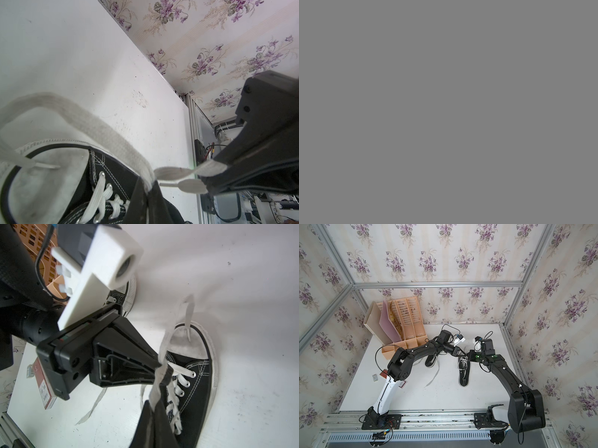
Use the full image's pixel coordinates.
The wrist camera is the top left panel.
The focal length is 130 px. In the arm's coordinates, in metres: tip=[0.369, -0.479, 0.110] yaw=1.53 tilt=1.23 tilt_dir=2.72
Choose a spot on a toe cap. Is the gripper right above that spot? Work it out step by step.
Toe cap: at (39, 174)
Going straight down, the gripper lands at: (105, 186)
Gap right in the image ≈ -0.059 m
Gap up in the image ≈ 0.005 m
Image right, in the arm's axes = (cos(yaw), sin(yaw)) = (cos(1.53), sin(1.53)) = (0.041, 0.999)
Image up, in the arm's axes = (-sin(yaw), cos(yaw)) = (-0.999, 0.041)
Move = gap right * image right + gap up * image up = -0.059 * (0.041, 0.999) + 0.005 * (-0.999, 0.041) = (-0.007, -0.059) m
Goal = tip + move = (0.369, -0.479) + (-0.007, -0.059) = (0.362, -0.538) m
Length of the move = sqrt((-0.007)^2 + (-0.059)^2) = 0.059 m
Lined up (within 0.02 m)? 0.059 >= 0.02, so no
